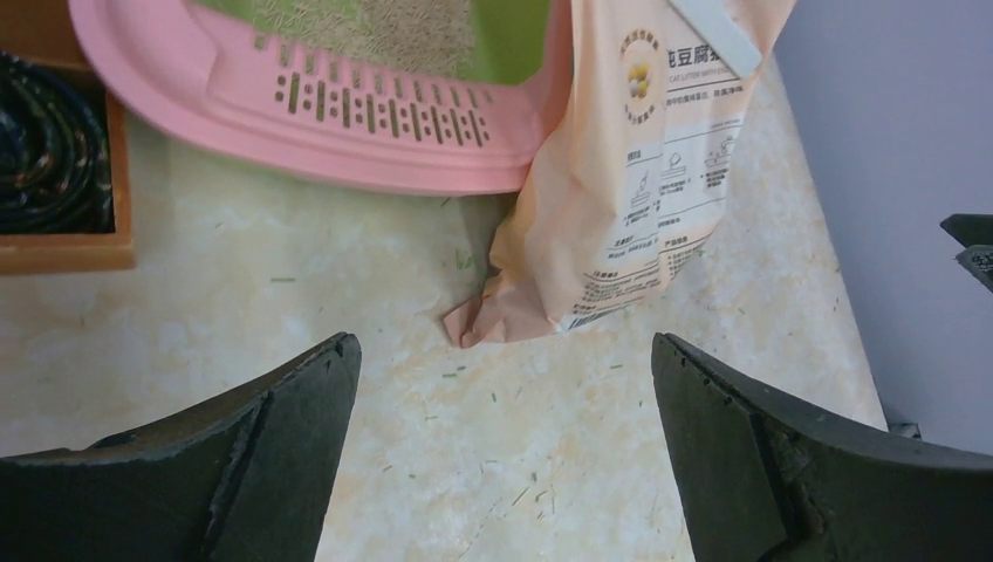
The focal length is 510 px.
Along the tool axis, the white clip at (x=714, y=35) sits beyond the tool tip by 267 millimeters.
I need to move sideways to line up with the white clip at (x=714, y=35), and the move is 142 millimeters right.
The lateral move that lines the hand up with the bag at (x=618, y=210) is 63 millimeters right.
Looking down the gripper's axis, the fingertips are behind the bag at (x=618, y=210) by 129 millimeters.
